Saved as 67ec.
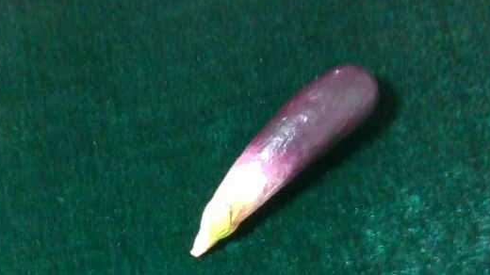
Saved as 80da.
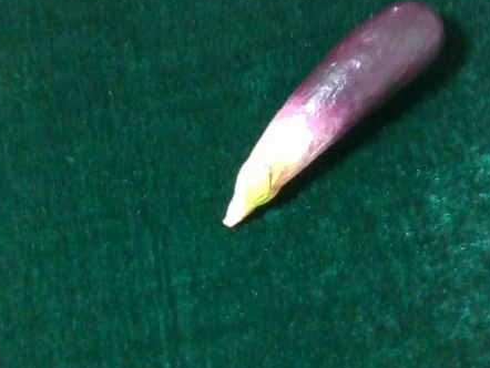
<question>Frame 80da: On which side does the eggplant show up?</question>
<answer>right</answer>
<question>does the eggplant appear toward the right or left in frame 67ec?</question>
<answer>right</answer>
